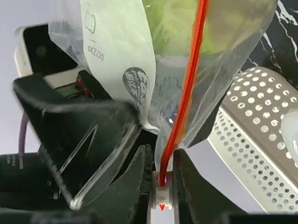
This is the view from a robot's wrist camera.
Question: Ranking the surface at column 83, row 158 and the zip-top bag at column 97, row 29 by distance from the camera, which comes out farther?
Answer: the surface at column 83, row 158

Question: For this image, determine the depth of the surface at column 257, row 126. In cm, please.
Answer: 32.6 cm

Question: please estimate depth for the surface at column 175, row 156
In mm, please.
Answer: 132 mm

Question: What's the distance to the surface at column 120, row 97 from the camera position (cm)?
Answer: 16.1 cm

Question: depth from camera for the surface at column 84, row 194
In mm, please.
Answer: 192 mm

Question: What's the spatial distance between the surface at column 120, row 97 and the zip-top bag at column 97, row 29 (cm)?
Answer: 3.3 cm

